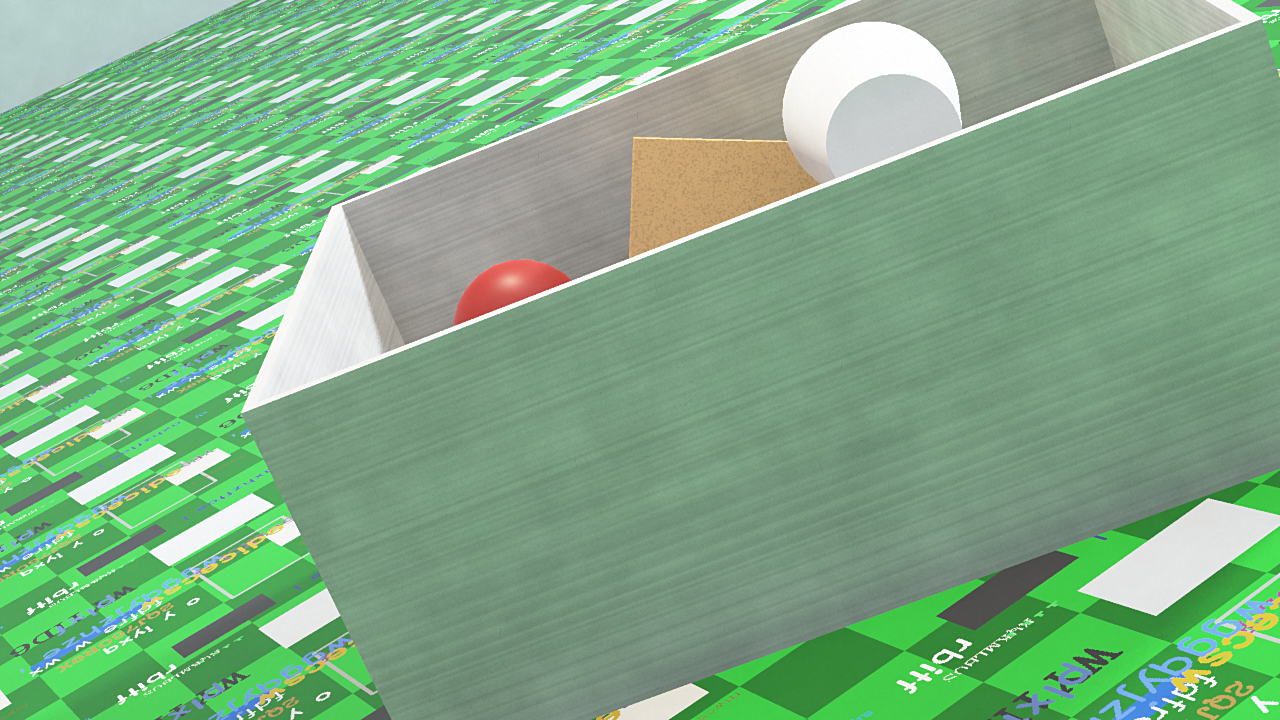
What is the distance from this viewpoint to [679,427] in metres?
0.79

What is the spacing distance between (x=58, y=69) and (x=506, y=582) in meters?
3.31

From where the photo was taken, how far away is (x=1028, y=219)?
30.31 inches

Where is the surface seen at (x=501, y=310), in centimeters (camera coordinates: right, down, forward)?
(-5.1, -1.8, 77.9)

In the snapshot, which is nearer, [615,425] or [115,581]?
[615,425]

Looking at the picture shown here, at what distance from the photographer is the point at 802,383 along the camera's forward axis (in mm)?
789

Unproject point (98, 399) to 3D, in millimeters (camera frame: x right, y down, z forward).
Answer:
(-417, 30, 1614)

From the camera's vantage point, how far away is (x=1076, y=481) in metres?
0.81

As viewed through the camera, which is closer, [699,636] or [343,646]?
[699,636]

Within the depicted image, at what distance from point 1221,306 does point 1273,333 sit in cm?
2.3

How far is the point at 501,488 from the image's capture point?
0.80 m

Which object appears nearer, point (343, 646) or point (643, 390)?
point (643, 390)

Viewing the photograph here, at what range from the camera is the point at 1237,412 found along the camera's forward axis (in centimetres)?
79.7

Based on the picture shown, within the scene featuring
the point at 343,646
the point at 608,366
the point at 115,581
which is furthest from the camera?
the point at 115,581

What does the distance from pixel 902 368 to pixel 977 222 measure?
0.203ft

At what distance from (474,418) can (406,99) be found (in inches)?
61.85

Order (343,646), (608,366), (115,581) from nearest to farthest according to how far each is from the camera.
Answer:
(608,366), (343,646), (115,581)

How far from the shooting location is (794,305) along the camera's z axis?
0.78 m

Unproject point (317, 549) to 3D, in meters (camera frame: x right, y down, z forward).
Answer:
(-0.124, 0.073, 0.806)

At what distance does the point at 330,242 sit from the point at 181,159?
1595 mm

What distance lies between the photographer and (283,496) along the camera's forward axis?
799 millimetres

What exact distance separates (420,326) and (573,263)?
86mm

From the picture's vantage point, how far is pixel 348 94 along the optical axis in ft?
8.22
